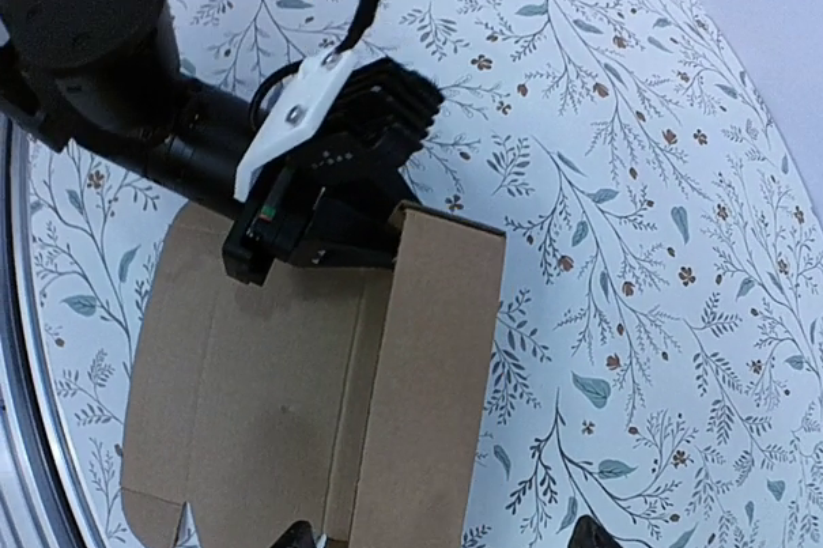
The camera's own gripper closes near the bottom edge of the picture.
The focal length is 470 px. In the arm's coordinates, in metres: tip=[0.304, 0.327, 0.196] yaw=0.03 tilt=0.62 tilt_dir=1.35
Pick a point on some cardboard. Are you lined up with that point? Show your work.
Cardboard: at (316, 396)
Where the gripper would land if it went straight down: (403, 472)
Gap right in the image ≈ -0.044 m
Gap up in the image ≈ 0.029 m
Image right, in the arm's axes = (cos(yaw), sin(yaw)) = (cos(0.03), sin(0.03)) = (1.000, 0.030)
Image up, in the arm's axes = (-sin(yaw), cos(yaw)) = (-0.030, 1.000)
Move = gap right · image right + gap up · image up = -0.044 · (1.000, 0.030) + 0.029 · (-0.030, 1.000) = (-0.045, 0.028) m
Target = tip + move = (0.304, 0.327) + (-0.045, 0.028) = (0.259, 0.355) m
Distance to move = √((-0.045)² + 0.028²) = 0.053 m
Lined up (within 0.02 m)? 0.053 ≥ 0.02, so no
